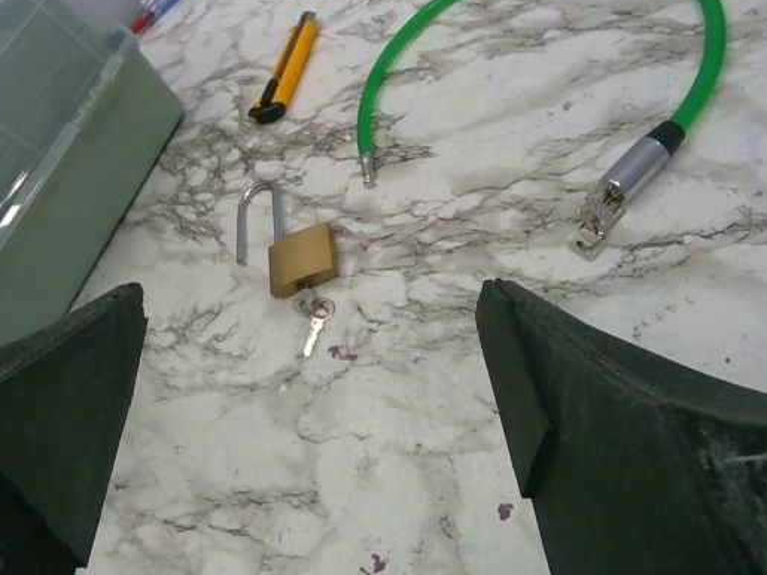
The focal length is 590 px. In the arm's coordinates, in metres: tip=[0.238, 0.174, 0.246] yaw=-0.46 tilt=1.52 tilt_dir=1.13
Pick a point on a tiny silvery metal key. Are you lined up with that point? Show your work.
Tiny silvery metal key: pixel (322, 310)
Where the gripper would land if it went straight down: (533, 486)
Gap right in the picture ≈ -0.127 m
Gap up in the picture ≈ 0.138 m
Picture right, in the arm's axes = (cos(yaw), sin(yaw)) = (cos(-0.46), sin(-0.46)) = (0.896, -0.444)
Picture up, in the arm's axes = (-sin(yaw), cos(yaw)) = (0.444, 0.896)
Move = gap right × picture right + gap up × picture up = -0.127 × (0.896, -0.444) + 0.138 × (0.444, 0.896) = (-0.053, 0.180) m
Target = tip + move = (0.238, 0.174) + (-0.053, 0.180) = (0.185, 0.354) m
Length of the move = √((-0.053)² + 0.180²) = 0.188 m
Lined up (within 0.02 m)? 0.188 ≥ 0.02, so no
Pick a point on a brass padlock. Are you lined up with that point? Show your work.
Brass padlock: pixel (301, 258)
Where the gripper would land if it went straight down: (533, 486)
Gap right in the picture ≈ -0.135 m
Gap up in the picture ≈ 0.176 m
Picture right, in the arm's axes = (cos(yaw), sin(yaw)) = (cos(-0.46), sin(-0.46)) = (0.896, -0.444)
Picture up, in the arm's axes = (-sin(yaw), cos(yaw)) = (0.444, 0.896)
Move = gap right × picture right + gap up × picture up = -0.135 × (0.896, -0.444) + 0.176 × (0.444, 0.896) = (-0.043, 0.218) m
Target = tip + move = (0.238, 0.174) + (-0.043, 0.218) = (0.195, 0.392) m
Length of the move = √((-0.043)² + 0.218²) = 0.222 m
Lined up (within 0.02 m)? 0.222 ≥ 0.02, so no
